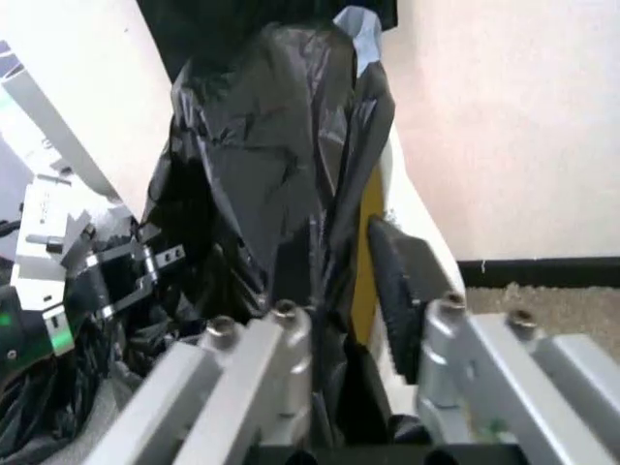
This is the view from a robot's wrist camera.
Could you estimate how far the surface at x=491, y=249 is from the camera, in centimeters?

53.8 centimeters

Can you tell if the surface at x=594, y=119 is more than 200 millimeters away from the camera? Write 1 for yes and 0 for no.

1

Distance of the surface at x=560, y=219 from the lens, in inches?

18.2 inches

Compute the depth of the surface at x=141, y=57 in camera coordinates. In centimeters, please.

50.6 centimeters

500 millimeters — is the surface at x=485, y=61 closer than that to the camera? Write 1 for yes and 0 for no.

1

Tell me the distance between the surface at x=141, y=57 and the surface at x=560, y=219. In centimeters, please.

68.0 centimeters

